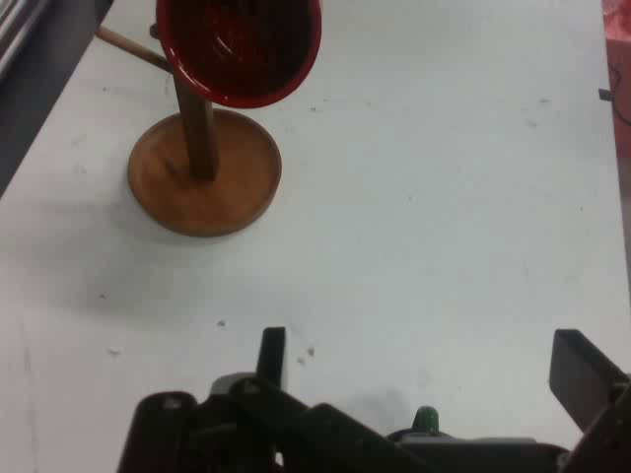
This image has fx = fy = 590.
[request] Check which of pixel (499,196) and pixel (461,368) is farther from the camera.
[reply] Pixel (499,196).
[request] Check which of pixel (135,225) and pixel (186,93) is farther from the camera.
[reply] Pixel (135,225).
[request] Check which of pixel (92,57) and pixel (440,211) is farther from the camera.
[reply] Pixel (92,57).
